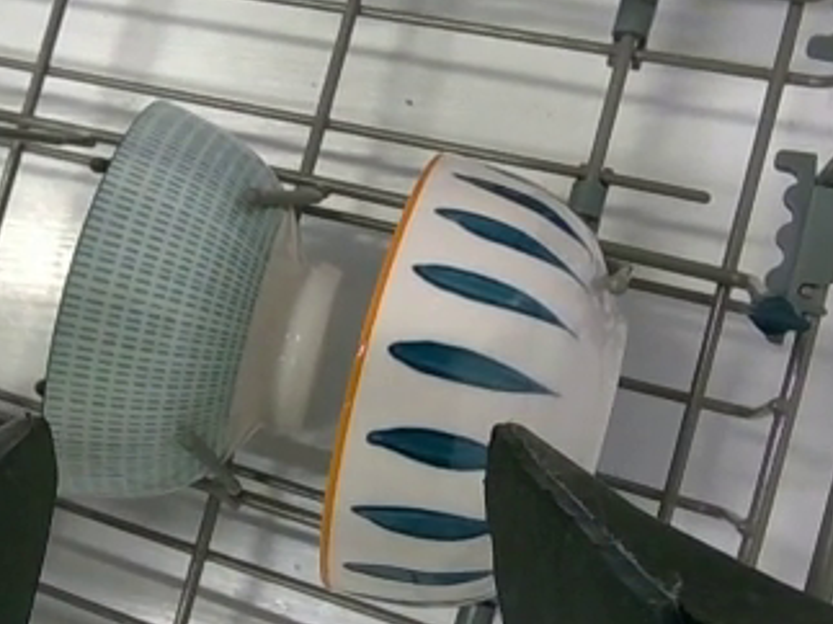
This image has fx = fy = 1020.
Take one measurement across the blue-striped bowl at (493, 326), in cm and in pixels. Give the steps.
Actual size ~ 9.7 cm
Edges: (427, 603), (534, 185)
Apparent size = sqrt((534 - 427)**2 + (603 - 185)**2) = 431 px
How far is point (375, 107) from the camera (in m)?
0.36
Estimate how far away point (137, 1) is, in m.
0.40
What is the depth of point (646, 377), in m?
0.32
